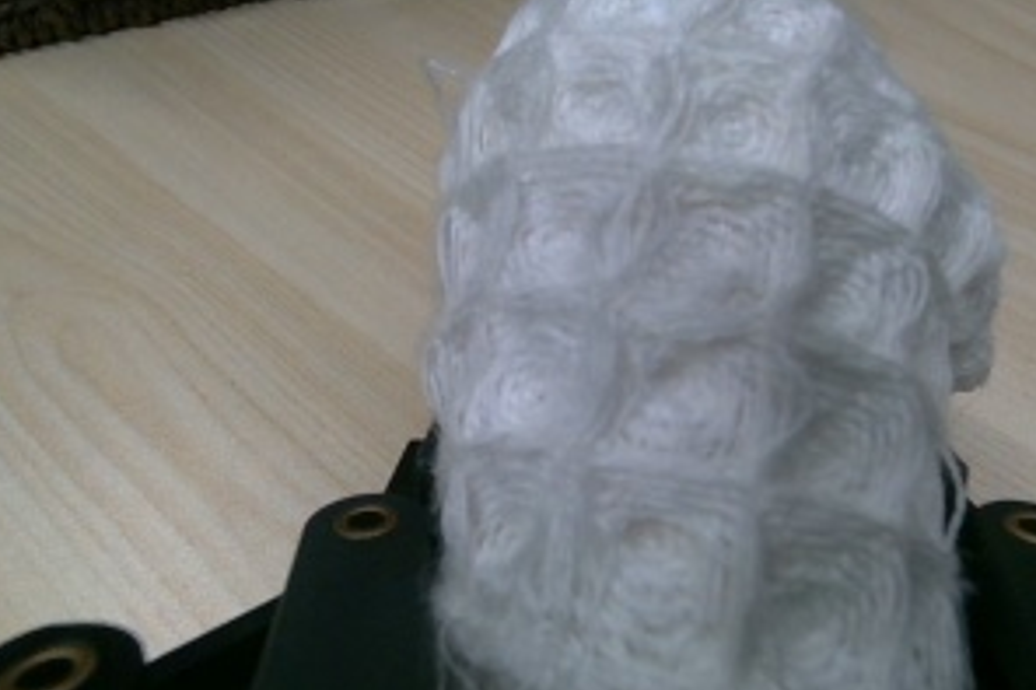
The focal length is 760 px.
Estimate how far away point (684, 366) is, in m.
0.063
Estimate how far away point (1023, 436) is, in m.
0.135
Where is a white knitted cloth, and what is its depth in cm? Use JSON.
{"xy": [722, 253], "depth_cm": 6.5}
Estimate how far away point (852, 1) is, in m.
0.188
